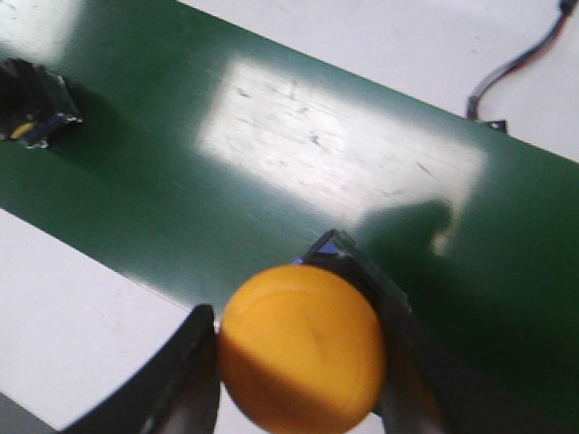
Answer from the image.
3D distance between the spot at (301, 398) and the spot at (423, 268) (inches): 6.2
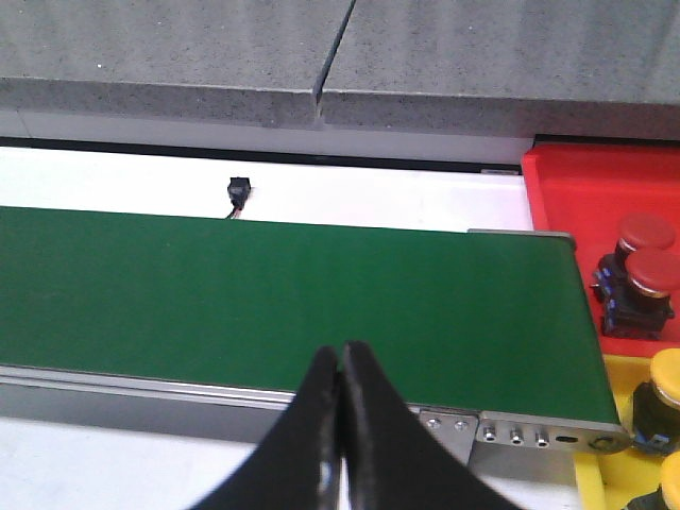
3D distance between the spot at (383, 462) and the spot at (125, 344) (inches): 12.1
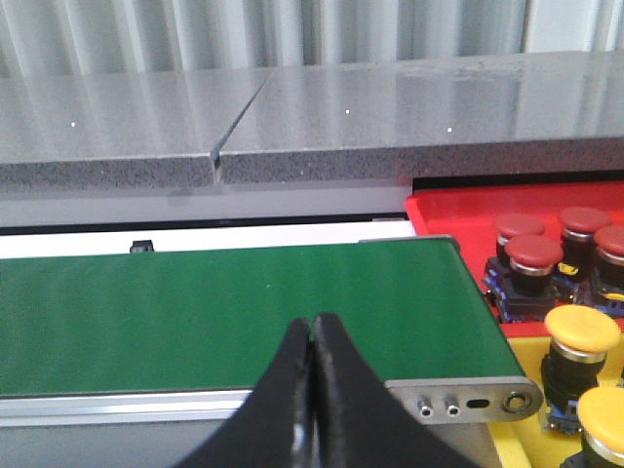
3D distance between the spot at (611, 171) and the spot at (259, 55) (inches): 31.3
